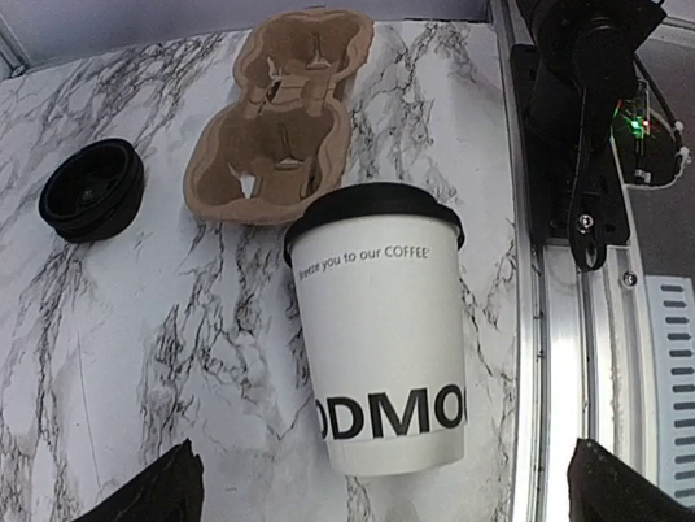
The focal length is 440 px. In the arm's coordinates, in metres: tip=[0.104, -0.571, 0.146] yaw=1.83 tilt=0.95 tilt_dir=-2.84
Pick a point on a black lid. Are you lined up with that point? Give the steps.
Black lid: pixel (367, 199)
Where the gripper would land if lowered vertically: (397, 474)
Offset right in the picture: about -0.008 m
Offset up in the picture: about 0.106 m
Picture right, in the arm's axes = (cos(yaw), sin(yaw)) = (cos(1.83), sin(1.83)) = (-0.256, 0.967)
Picture up, in the arm's axes = (-sin(yaw), cos(yaw)) = (-0.967, -0.256)
Move = offset right * picture right + offset up * picture up = -0.008 * (-0.256, 0.967) + 0.106 * (-0.967, -0.256) = (-0.100, -0.035) m
Target = tip + move = (0.104, -0.571) + (-0.100, -0.035) = (0.004, -0.606) m
Distance to move = sqrt((-0.100)^2 + (-0.035)^2) = 0.106 m
Lined up (within 0.02 m)? 0.106 >= 0.02, so no
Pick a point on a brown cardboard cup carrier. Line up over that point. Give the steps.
Brown cardboard cup carrier: pixel (270, 153)
Where the gripper would land if lowered vertically: (397, 474)
Offset right in the picture: about -0.087 m
Offset up in the picture: about 0.213 m
Picture right, in the arm's axes = (cos(yaw), sin(yaw)) = (cos(1.83), sin(1.83)) = (-0.256, 0.967)
Picture up, in the arm's axes = (-sin(yaw), cos(yaw)) = (-0.967, -0.256)
Move = offset right * picture right + offset up * picture up = -0.087 * (-0.256, 0.967) + 0.213 * (-0.967, -0.256) = (-0.184, -0.139) m
Target = tip + move = (0.104, -0.571) + (-0.184, -0.139) = (-0.080, -0.710) m
Distance to move = sqrt((-0.184)^2 + (-0.139)^2) = 0.231 m
Already lined up (within 0.02 m)? 0.231 >= 0.02, so no
